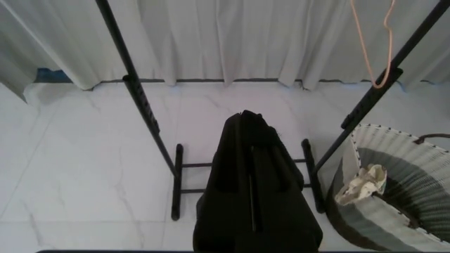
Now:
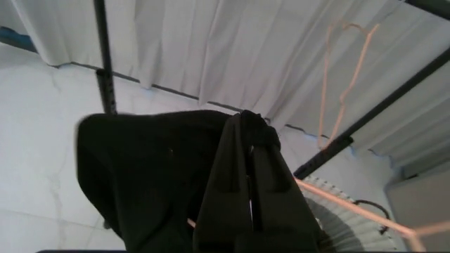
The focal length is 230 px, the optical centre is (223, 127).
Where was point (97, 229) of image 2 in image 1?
[167, 222]
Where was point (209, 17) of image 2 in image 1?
out of view
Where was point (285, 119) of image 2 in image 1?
[317, 75]
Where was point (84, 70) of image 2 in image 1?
[114, 85]
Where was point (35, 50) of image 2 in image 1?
[70, 81]
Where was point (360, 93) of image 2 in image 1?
[397, 19]
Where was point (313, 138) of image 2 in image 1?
[354, 86]
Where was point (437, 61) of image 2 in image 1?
out of view
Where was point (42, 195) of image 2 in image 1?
[114, 203]
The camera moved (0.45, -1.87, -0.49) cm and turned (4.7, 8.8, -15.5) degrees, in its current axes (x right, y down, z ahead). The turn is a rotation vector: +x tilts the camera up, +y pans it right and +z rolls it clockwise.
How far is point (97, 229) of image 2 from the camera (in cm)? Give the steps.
Same point in image 1: (167, 222)
Lens distortion: small
Corrected for the turn = (167, 222) rotated by (-4.7, -8.8, 15.5) degrees = (96, 226)
Disparity in y = 226 - 229 = -3 px, too small to triangulate
Depth ~ 99.1 cm
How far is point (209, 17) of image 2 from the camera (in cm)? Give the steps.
Same point in image 1: out of view, so can't triangulate
Depth ~ 116.7 cm
